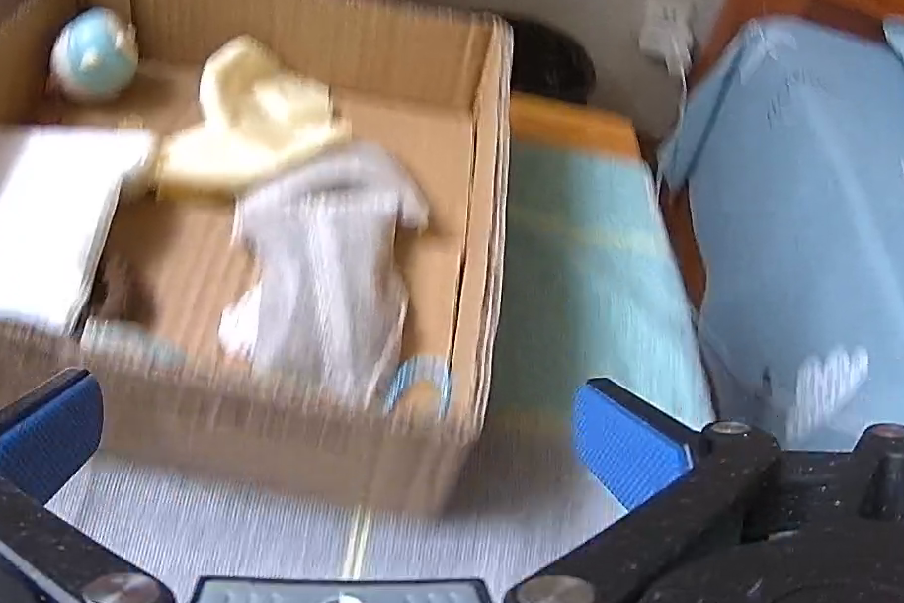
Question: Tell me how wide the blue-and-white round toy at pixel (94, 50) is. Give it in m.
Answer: Approximately 0.051 meters

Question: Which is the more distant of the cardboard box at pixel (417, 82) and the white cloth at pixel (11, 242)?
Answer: The cardboard box

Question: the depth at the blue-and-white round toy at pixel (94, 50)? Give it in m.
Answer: Approximately 0.368 meters

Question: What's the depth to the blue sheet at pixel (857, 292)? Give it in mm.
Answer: Approximately 586 millimeters

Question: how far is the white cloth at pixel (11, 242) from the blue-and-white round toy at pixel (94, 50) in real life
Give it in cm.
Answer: Approximately 12.2 centimeters

